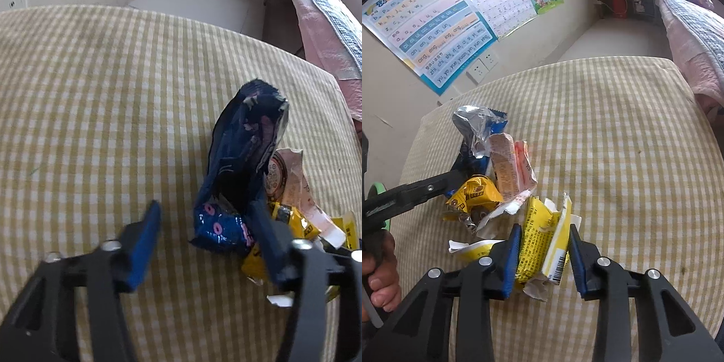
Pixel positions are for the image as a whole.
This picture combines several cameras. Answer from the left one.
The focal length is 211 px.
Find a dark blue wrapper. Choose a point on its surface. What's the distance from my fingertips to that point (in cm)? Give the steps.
Where the fingertips would meet: pixel (207, 206), depth ≈ 13.1 cm
Dark blue wrapper: pixel (243, 159), depth ≈ 12.3 cm
Forward = object depth − fingertip depth = 12.3 − 13.1 = -0.8 cm
Right of the fingertips ≈ 2.2 cm
Down from the fingertips ≈ -3.0 cm
Straight-line distance = √(forward² + right² + down²) = √((-0.8)² + 2.2² + (-3.0)²) = 3.8 cm
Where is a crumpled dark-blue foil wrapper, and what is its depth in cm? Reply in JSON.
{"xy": [239, 176], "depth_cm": 12.7}
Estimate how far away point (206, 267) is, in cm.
12.5
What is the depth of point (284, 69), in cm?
24.8
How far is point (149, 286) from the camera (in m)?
0.106
